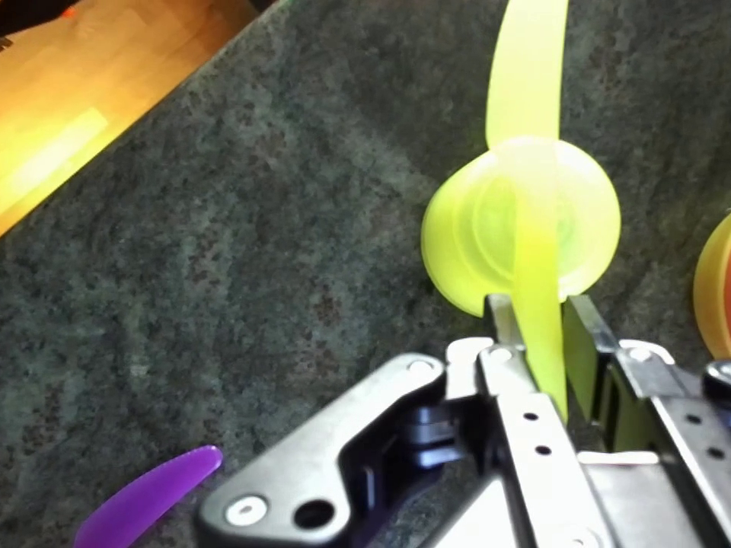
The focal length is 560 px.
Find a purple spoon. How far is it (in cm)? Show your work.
Location: (116, 524)
Opposite edges: (132, 481), (161, 515)
Size in the image = sqrt((161 - 132)^2 + (515 - 481)^2) = 45 px
Actual size: about 2.0 cm
Depth = focal length * actual size / size in the image = 560 * 2.0 / 45 = 24.9 cm
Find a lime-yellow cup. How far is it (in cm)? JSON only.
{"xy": [469, 219], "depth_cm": 18.2}
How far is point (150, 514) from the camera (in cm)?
25.5
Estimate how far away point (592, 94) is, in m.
0.271
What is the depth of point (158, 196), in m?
0.261
